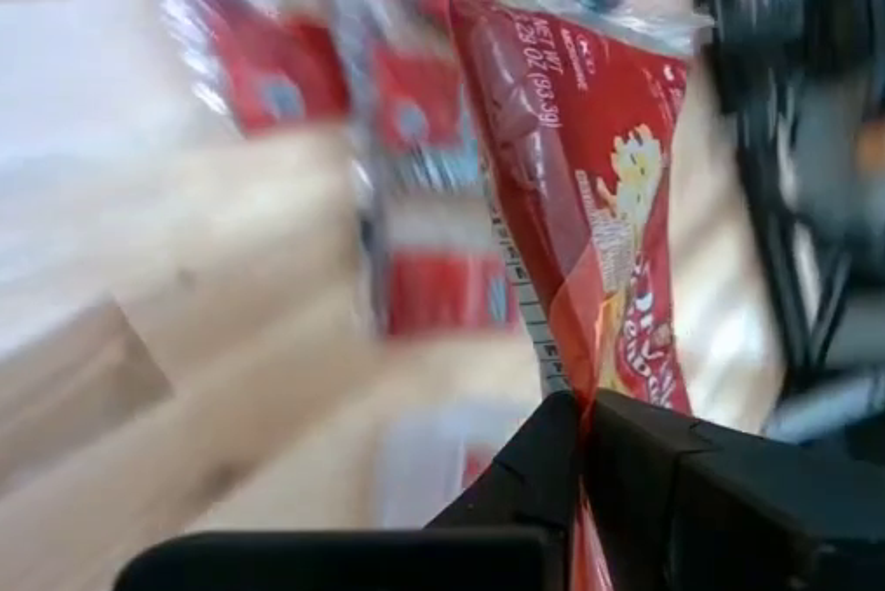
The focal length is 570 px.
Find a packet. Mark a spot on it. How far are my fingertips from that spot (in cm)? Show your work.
Where the fingertips would meet: at (576, 418), depth ≈ 11.0 cm
Packet: at (262, 60), depth ≈ 23.0 cm
Forward = object depth - fingertip depth = 23.0 - 11.0 = 12.0 cm
Right of the fingertips ≈ -11.8 cm
Down from the fingertips ≈ -12.5 cm
Total distance = √(forward² + right² + down²) = √(12.0² + (-11.8)² + (-12.5)²) = 21.0 cm
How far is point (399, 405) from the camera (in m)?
0.287
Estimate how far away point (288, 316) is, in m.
0.244
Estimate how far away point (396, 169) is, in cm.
27.4
